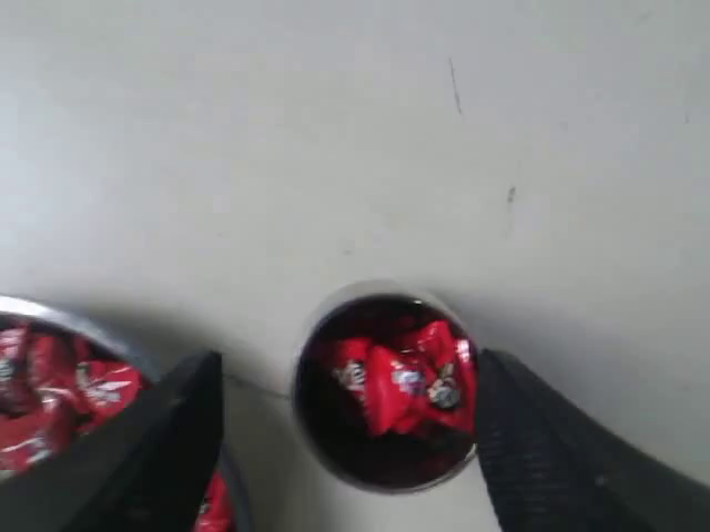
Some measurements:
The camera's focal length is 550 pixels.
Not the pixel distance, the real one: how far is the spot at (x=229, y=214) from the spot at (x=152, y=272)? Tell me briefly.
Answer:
About 4.5 cm, straight-line.
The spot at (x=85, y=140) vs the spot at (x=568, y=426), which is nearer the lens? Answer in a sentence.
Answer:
The spot at (x=568, y=426) is in front.
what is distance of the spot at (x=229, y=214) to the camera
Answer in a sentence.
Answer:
It's roughly 25.8 cm from the lens.
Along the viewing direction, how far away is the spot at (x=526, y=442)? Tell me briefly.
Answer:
9.2 cm or so.
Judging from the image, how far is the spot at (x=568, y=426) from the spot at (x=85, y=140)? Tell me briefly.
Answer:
Straight line: 24.7 cm.
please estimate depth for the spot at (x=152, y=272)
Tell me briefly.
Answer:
Roughly 25.8 cm.
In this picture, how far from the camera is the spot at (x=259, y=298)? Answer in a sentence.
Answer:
The depth is 25.7 cm.
